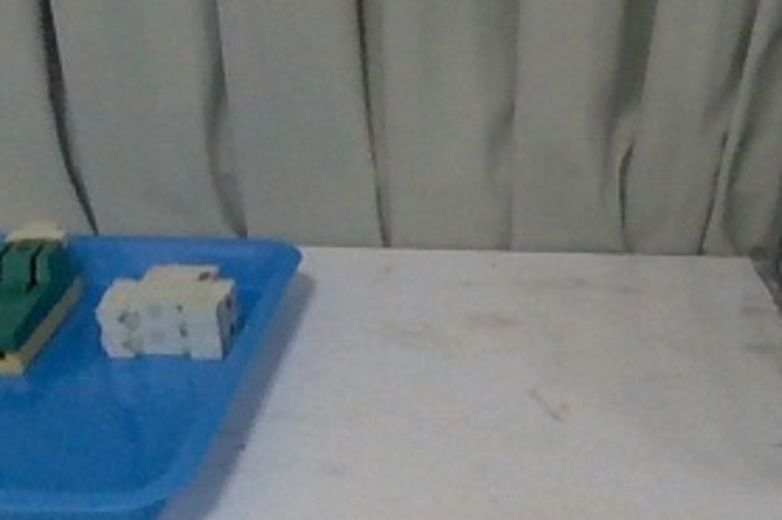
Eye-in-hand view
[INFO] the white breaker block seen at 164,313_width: 84 mm
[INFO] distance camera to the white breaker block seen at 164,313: 678 mm
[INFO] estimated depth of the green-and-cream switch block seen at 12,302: 694 mm
